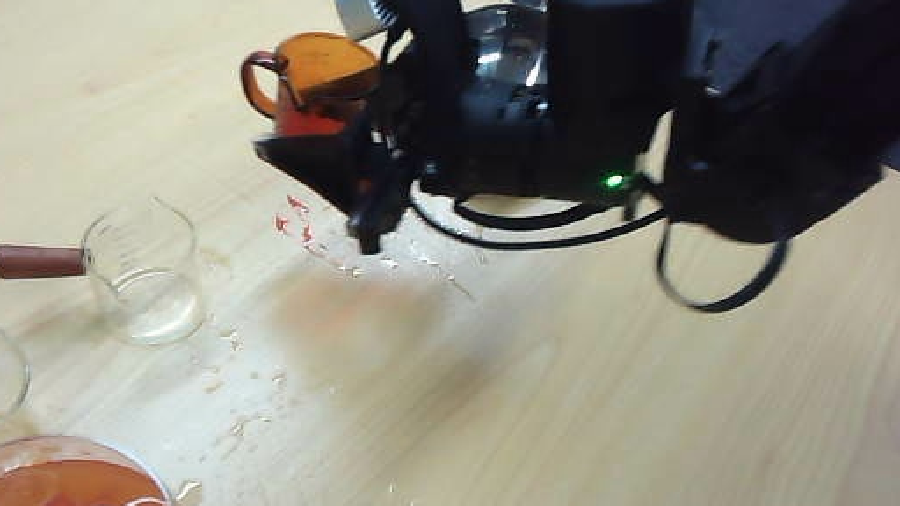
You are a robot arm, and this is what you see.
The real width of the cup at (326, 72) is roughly 2.2 inches.
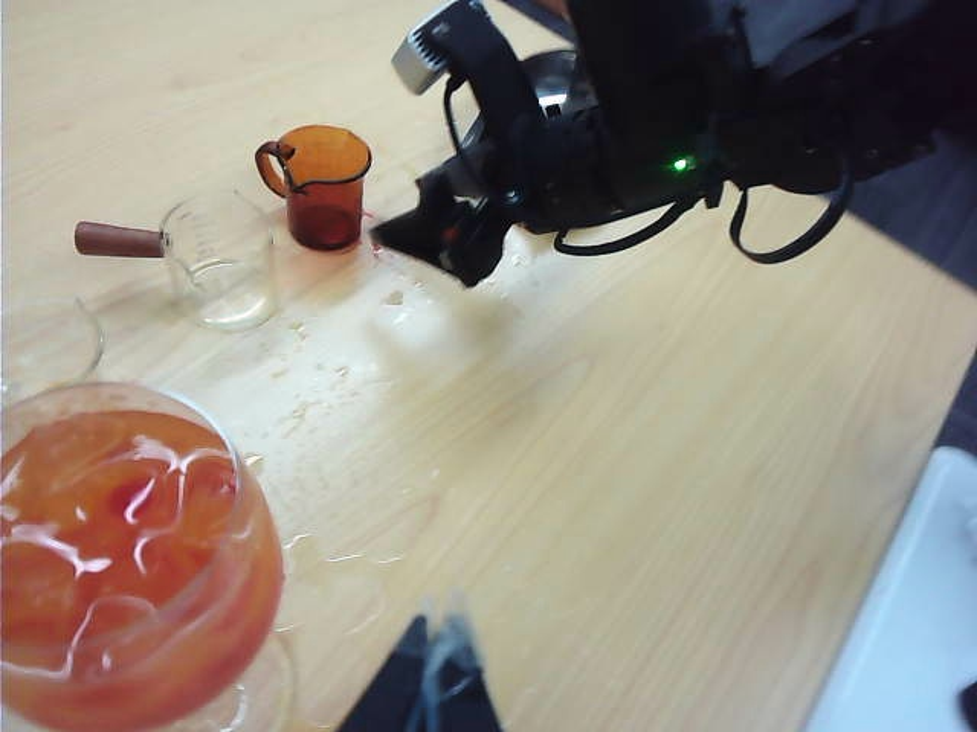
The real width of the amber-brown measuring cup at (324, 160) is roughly 2.4 inches.
